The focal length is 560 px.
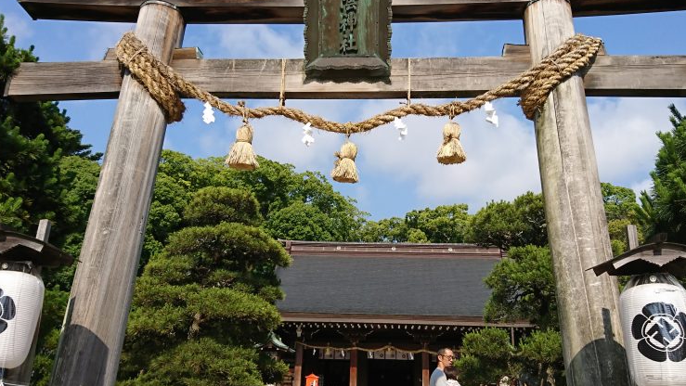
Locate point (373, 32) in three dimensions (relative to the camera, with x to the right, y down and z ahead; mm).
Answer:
(221, -1142, 3975)

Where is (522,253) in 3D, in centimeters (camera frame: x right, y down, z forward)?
(362, 123, 1112)

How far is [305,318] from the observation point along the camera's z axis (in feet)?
57.0

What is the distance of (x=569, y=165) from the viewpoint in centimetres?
350

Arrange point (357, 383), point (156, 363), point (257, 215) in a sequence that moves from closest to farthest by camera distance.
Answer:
point (156, 363) → point (257, 215) → point (357, 383)

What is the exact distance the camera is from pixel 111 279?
11.5 ft

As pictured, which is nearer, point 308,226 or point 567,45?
point 567,45

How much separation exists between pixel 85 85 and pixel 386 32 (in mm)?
2210

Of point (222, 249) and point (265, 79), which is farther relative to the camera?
point (222, 249)

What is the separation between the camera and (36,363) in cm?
658

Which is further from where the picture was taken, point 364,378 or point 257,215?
point 364,378

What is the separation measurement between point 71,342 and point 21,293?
46 centimetres

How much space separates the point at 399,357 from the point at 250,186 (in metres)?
14.5

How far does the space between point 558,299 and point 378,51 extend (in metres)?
2.05

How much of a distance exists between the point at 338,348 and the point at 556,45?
16076 millimetres

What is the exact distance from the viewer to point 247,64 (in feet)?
13.5

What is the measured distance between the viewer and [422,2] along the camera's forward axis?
4.04 m

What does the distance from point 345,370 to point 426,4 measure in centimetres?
1813

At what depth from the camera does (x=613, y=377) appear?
121 inches

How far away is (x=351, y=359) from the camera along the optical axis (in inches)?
720

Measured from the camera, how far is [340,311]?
1873cm

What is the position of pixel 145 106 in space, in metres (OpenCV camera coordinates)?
(-1.37, -0.60, 3.92)

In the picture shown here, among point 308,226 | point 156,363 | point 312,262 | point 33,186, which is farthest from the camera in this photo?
point 308,226
